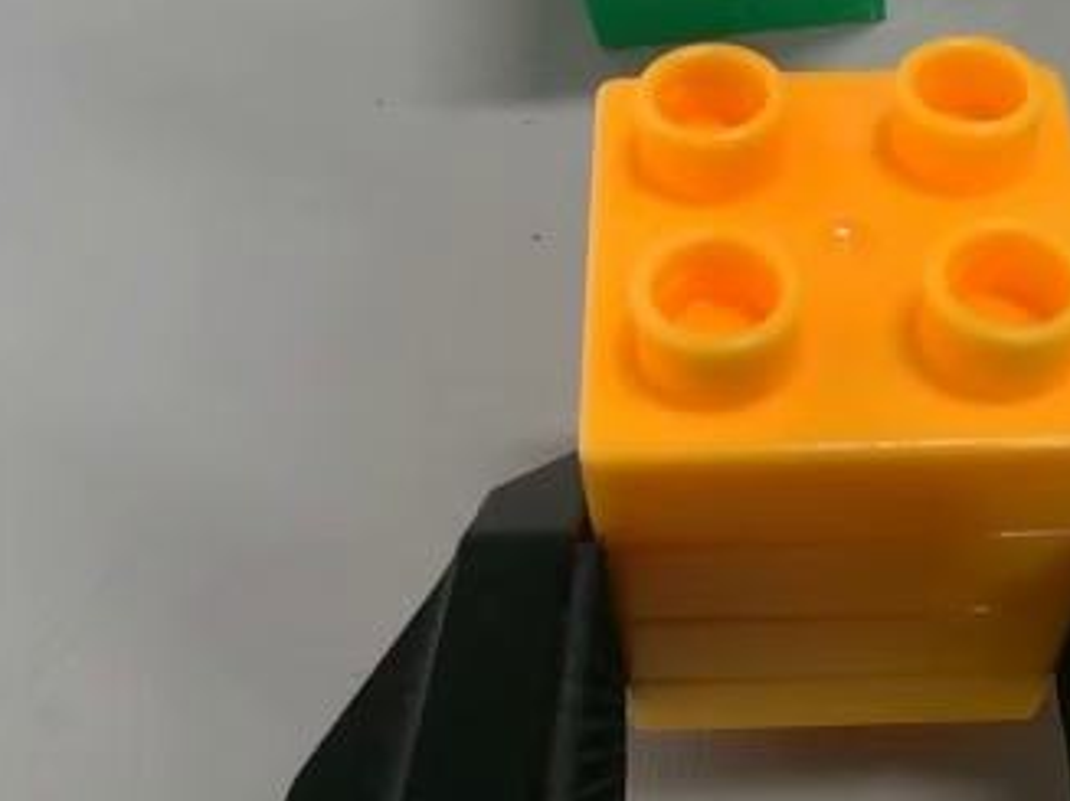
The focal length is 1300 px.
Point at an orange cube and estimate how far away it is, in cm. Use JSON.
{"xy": [862, 384], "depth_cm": 7.6}
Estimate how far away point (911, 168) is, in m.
0.085
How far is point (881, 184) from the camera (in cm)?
8.5
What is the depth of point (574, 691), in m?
0.067
